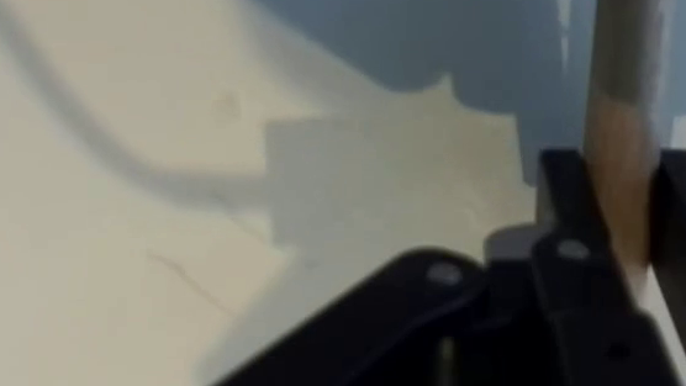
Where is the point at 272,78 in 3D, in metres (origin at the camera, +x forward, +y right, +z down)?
(0.174, -0.013, -0.022)

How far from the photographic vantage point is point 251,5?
168 millimetres

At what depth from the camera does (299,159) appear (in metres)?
0.18

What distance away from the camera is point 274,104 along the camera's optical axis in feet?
0.58

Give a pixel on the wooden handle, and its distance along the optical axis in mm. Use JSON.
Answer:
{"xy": [629, 84], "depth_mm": 141}

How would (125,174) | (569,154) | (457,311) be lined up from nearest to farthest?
1. (457,311)
2. (569,154)
3. (125,174)

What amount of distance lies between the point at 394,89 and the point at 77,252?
7.5cm

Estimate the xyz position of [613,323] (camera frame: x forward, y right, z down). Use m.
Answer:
(0.101, 0.031, 0.015)

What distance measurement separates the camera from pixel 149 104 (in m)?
0.18

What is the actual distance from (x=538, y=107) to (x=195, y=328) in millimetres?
88

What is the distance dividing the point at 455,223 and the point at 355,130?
29mm

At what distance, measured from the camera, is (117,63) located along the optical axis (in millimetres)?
175

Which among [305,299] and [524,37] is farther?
[305,299]

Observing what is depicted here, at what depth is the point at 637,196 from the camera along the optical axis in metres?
0.15

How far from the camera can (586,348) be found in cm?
9.8

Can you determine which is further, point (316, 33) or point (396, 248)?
point (396, 248)

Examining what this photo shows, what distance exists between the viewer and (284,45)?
0.560 feet

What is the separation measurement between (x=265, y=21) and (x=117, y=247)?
59 millimetres
